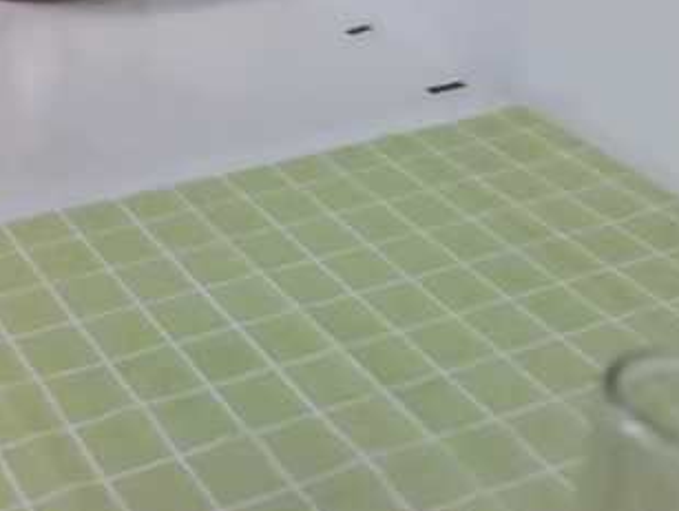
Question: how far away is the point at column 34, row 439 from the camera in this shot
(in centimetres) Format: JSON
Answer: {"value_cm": 66}

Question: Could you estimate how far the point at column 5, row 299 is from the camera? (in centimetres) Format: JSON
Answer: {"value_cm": 78}

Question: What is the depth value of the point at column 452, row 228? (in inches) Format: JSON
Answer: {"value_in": 34}

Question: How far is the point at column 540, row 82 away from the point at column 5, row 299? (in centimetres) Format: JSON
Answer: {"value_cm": 46}

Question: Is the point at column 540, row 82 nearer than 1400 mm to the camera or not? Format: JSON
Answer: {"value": true}

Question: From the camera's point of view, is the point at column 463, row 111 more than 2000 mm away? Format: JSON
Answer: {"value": false}

